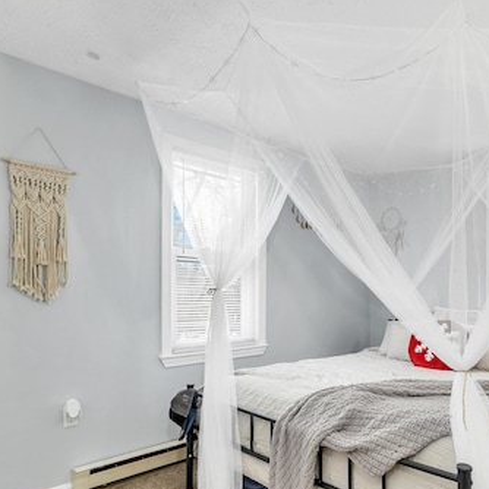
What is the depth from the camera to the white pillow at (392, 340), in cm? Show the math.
Edge pixels: (394, 320), (394, 359)
Real size parallel to the image plane: about 31.8 cm
Size in the image = 359 - 320 = 39 px
Focal length: about 450 px
Depth = focal length * real size / size in the image = 450 * 31.8 / 39 = 366.9 cm
